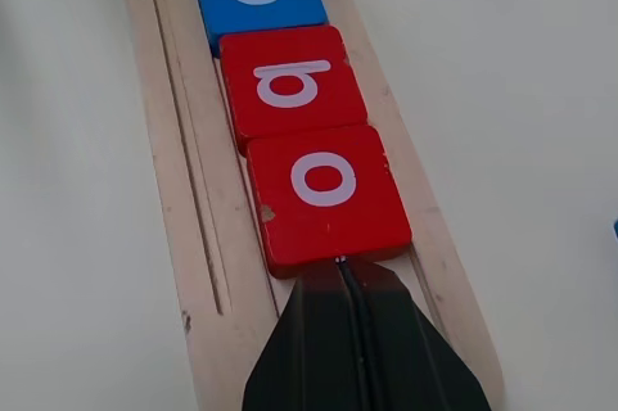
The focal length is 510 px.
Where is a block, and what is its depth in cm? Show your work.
Position in the image: (326, 198)
Edge pixels: (257, 210), (395, 185)
Span in the image = sqrt((395 - 257)**2 + (210 - 185)**2) = 140 px
Real span ~ 3.0 cm
Depth = focal length * real span / span in the image = 510 * 3.0 / 140 = 10.9 cm
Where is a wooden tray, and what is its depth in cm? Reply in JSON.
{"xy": [233, 301], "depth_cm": 10.1}
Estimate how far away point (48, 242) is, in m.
0.13
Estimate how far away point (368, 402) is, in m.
0.06
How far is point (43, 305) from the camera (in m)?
0.12
